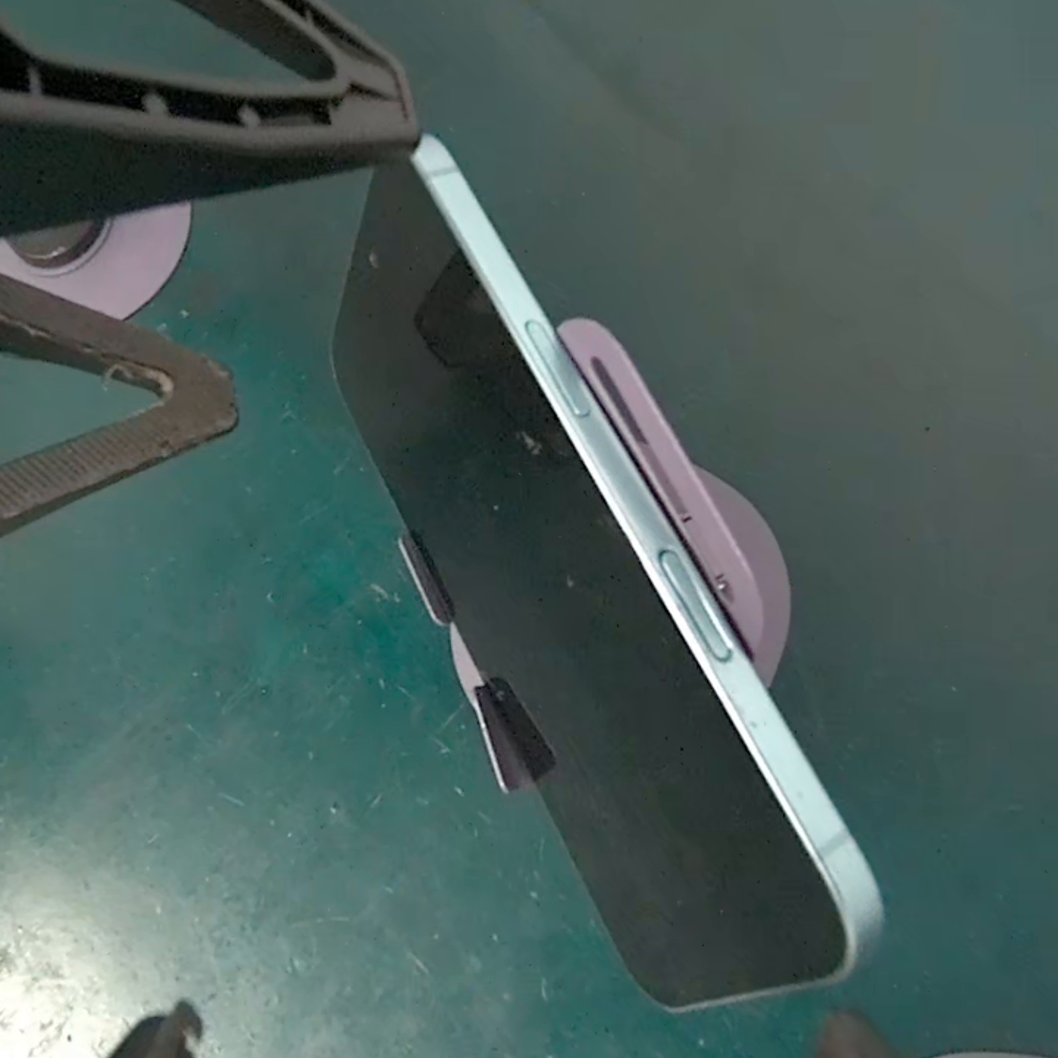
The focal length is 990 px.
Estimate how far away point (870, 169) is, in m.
0.282
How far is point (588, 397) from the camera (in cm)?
15.7
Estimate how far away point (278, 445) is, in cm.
28.6
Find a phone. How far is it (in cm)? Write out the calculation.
Position in the image: (678, 789)
Opposite edges: (359, 234), (788, 987)
Apparent size = √((788 - 359)² + (987 - 234)²) = 867 px
Real size ≈ 14.4 cm
Depth = focal length · real size / apparent size = 990 · 14.4 / 867 = 16.4 cm
